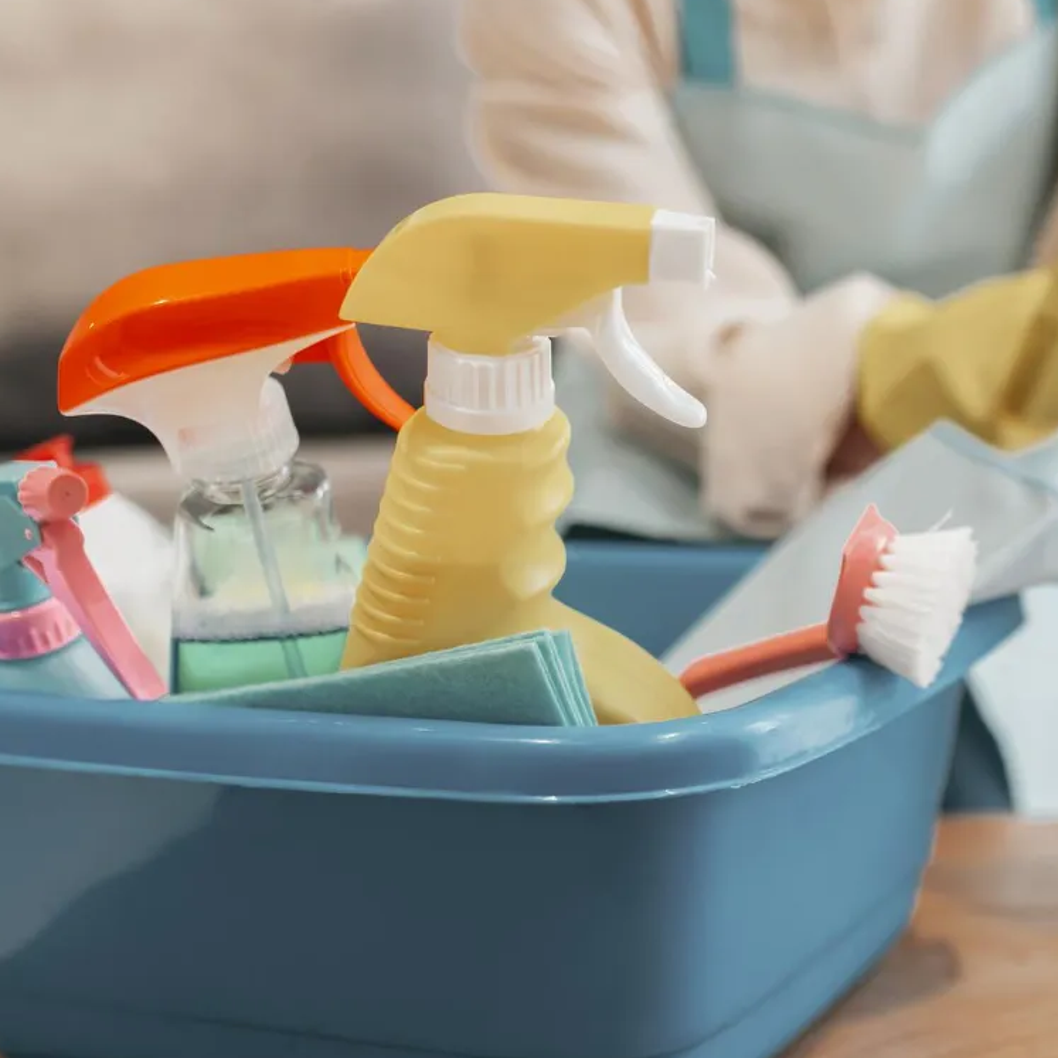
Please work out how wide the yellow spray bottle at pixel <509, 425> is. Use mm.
I'd say 101 mm.
